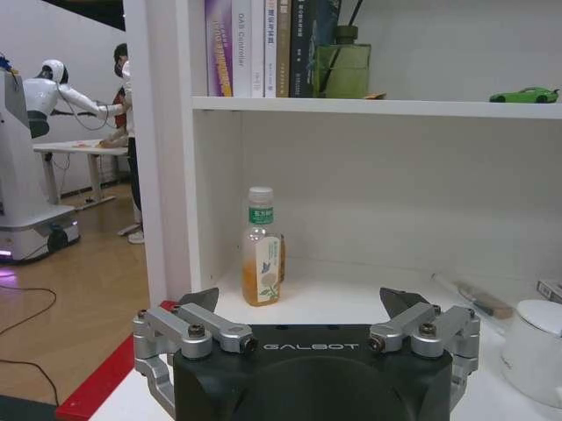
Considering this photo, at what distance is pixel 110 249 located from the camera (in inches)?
107.89

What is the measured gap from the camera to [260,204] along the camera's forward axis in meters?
0.563

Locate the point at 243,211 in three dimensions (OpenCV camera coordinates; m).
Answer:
(-0.089, -0.009, 0.797)

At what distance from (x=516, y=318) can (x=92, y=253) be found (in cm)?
284.6

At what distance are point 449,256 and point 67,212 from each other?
287.3cm

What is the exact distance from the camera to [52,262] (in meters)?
2.488

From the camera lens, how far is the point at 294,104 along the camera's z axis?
48.5 cm

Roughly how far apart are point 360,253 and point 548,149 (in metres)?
0.411

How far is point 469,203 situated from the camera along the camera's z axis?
2.303 feet

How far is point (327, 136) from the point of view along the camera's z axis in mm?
719

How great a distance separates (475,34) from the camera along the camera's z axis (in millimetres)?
620

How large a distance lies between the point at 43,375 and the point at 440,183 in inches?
66.55

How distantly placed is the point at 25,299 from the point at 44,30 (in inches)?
128.17

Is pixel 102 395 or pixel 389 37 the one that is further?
pixel 389 37

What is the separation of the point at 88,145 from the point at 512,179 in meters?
3.503

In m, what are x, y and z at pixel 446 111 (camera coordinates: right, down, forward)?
(0.215, -0.136, 0.450)

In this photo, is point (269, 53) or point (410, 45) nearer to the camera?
point (269, 53)

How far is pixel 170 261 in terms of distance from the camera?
0.888m

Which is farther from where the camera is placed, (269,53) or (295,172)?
(295,172)

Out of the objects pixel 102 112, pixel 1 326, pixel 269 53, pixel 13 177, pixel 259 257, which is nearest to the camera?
pixel 269 53

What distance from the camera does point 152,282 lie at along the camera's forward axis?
90.2 cm

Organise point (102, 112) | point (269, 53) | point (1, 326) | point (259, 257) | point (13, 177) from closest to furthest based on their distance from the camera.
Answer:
1. point (269, 53)
2. point (259, 257)
3. point (1, 326)
4. point (13, 177)
5. point (102, 112)

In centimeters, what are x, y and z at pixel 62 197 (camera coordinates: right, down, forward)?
(-266.1, -21.7, 415.1)
